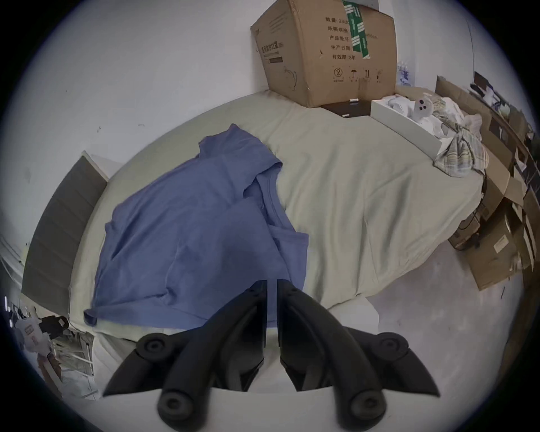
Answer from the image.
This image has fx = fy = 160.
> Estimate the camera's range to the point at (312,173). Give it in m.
0.306 m
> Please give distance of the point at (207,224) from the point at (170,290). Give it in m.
0.143 m
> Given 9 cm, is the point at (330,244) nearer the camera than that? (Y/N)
N
